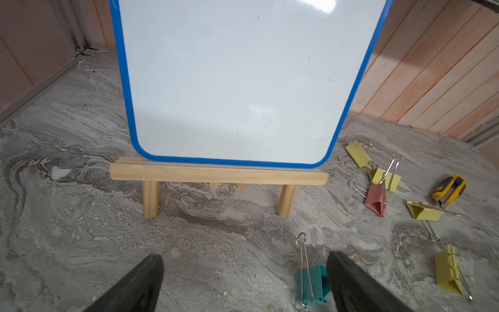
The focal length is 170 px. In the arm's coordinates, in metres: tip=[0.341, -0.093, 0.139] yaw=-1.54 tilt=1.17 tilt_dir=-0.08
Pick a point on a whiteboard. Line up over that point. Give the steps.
Whiteboard: pixel (241, 76)
Going straight down, the gripper lands at: (218, 285)
Gap right in the image ≈ -0.010 m, ignoring height (the point only appears right of the landing spot because of the viewpoint)
Gap up in the image ≈ 0.122 m
Image right, in the arm's axes = (cos(yaw), sin(yaw)) = (cos(-1.54), sin(-1.54)) = (0.031, -1.000)
Image up, in the arm's axes = (-sin(yaw), cos(yaw)) = (1.000, 0.031)
Move = gap right × image right + gap up × image up = -0.010 × (0.031, -1.000) + 0.122 × (1.000, 0.031) = (0.122, 0.014) m
Target = tip + move = (0.341, -0.093) + (0.122, 0.014) = (0.463, -0.079) m
Length of the move = √(0.122² + 0.014²) = 0.123 m
Lined up to begin with (within 0.02 m)? 0.123 ≥ 0.02, so no
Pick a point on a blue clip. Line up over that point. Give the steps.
Blue clip: pixel (321, 287)
Going straight down, the gripper lands at: (218, 285)
Gap right in the image ≈ 0.095 m
Gap up in the image ≈ -0.005 m
Image right, in the arm's axes = (cos(yaw), sin(yaw)) = (cos(-1.54), sin(-1.54)) = (0.031, -1.000)
Image up, in the arm's axes = (-sin(yaw), cos(yaw)) = (1.000, 0.031)
Move = gap right × image right + gap up × image up = 0.095 × (0.031, -1.000) + (-0.005) × (1.000, 0.031) = (-0.002, -0.095) m
Target = tip + move = (0.341, -0.093) + (-0.002, -0.095) = (0.339, -0.188) m
Length of the move = √((-0.002)² + (-0.095)²) = 0.095 m
Lined up to begin with (within 0.02 m)? 0.095 ≥ 0.02, so no
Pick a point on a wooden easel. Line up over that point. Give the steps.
Wooden easel: pixel (132, 169)
Going straight down, the gripper lands at: (218, 285)
Gap right in the image ≈ -0.093 m
Gap up in the image ≈ 0.072 m
Image right, in the arm's axes = (cos(yaw), sin(yaw)) = (cos(-1.54), sin(-1.54)) = (0.031, -1.000)
Image up, in the arm's axes = (-sin(yaw), cos(yaw)) = (1.000, 0.031)
Move = gap right × image right + gap up × image up = -0.093 × (0.031, -1.000) + 0.072 × (1.000, 0.031) = (0.069, 0.095) m
Target = tip + move = (0.341, -0.093) + (0.069, 0.095) = (0.410, 0.002) m
Length of the move = √(0.069² + 0.095²) = 0.117 m
Lined up to begin with (within 0.02 m)? 0.117 ≥ 0.02, so no
